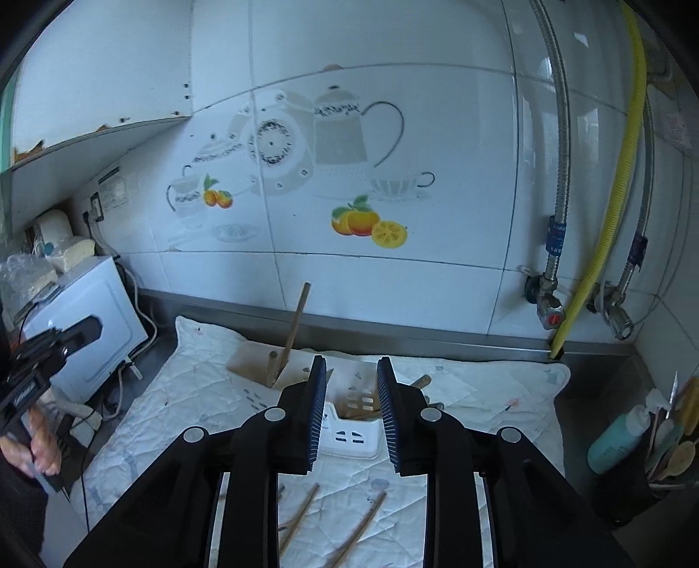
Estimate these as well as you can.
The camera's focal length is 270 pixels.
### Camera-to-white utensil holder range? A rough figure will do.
I'd say 29 cm.

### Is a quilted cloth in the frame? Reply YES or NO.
YES

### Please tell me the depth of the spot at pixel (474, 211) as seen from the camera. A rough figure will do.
It's 28 cm away.

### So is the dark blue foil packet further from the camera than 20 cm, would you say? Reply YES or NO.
I don't see the dark blue foil packet anywhere in the frame.

